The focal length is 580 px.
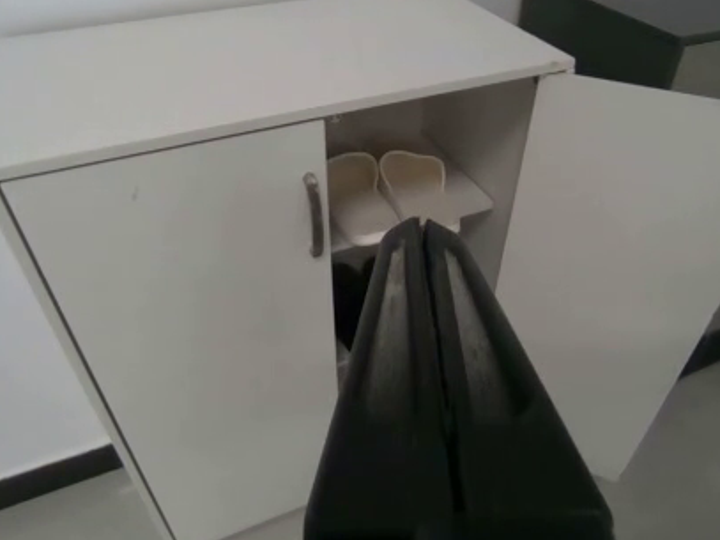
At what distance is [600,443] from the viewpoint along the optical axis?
2.475 ft

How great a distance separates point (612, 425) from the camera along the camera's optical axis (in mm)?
725

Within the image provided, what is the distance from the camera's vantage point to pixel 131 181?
383 millimetres

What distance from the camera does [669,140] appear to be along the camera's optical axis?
1.560 feet

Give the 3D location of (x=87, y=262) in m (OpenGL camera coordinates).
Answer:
(-0.188, 0.005, -0.405)

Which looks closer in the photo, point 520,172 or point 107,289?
point 107,289

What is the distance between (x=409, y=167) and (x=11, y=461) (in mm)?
724

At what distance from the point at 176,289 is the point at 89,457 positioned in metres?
0.604

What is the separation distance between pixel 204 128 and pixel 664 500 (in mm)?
943

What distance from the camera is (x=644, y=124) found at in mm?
475

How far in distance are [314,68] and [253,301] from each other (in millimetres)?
197

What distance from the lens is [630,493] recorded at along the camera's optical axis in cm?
94.2

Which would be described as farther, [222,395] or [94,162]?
[222,395]

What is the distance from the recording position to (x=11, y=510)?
0.906m

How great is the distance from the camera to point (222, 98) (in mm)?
410

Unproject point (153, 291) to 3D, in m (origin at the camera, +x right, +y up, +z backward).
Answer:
(-0.156, -0.016, -0.444)

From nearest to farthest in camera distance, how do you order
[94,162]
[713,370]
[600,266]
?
[94,162]
[600,266]
[713,370]

